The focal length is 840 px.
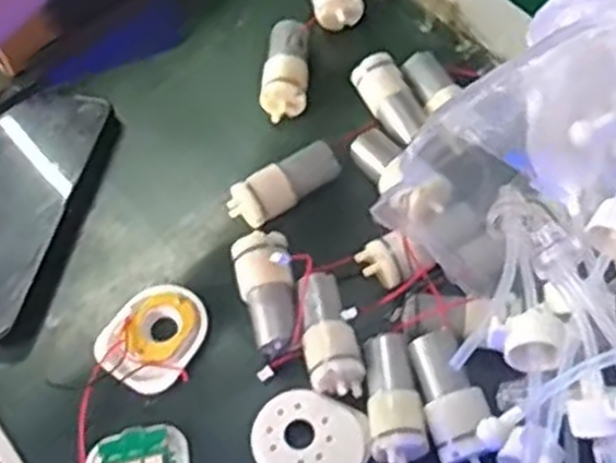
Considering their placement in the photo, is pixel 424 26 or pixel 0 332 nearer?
pixel 0 332

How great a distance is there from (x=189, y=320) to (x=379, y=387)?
110mm

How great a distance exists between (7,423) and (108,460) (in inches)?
2.63

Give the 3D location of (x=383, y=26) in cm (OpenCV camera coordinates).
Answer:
(4.9, -13.3, 54.8)

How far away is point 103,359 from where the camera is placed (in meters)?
0.438

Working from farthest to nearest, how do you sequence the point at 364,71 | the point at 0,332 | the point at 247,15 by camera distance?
the point at 247,15
the point at 364,71
the point at 0,332

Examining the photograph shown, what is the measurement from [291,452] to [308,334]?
0.058 m

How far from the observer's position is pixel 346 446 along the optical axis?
40.4cm

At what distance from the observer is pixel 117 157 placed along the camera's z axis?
20.56 inches

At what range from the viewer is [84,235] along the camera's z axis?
1.619 ft

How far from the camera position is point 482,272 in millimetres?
434

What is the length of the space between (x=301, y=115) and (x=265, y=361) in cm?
16.2

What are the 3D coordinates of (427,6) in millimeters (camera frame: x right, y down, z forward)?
(78, -147, 549)

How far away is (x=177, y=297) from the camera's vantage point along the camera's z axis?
0.454 meters

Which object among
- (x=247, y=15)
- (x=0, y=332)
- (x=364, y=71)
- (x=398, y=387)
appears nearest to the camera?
(x=398, y=387)

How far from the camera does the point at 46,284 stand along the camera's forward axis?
46.8 cm

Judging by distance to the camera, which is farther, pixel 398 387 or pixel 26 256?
pixel 26 256

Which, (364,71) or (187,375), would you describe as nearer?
(187,375)

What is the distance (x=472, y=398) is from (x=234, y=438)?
0.399ft

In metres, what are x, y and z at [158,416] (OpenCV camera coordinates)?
(-0.076, 0.095, 0.430)

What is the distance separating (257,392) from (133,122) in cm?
20.1

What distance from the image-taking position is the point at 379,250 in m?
0.442

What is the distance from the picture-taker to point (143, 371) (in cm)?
43.6
